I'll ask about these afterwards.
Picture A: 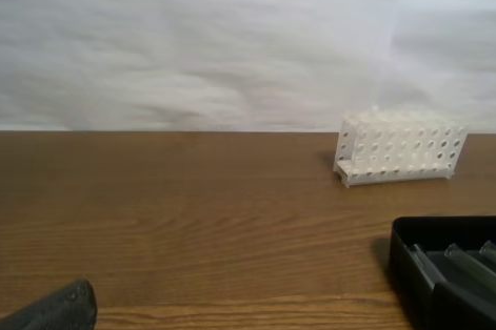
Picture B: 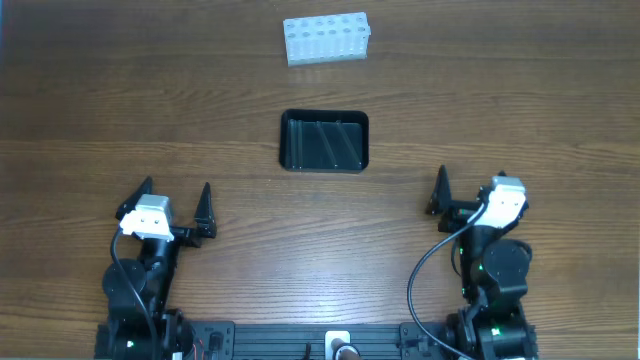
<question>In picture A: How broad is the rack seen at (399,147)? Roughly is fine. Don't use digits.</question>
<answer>four inches</answer>
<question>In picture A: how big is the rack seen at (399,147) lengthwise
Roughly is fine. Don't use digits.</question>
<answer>seven inches</answer>
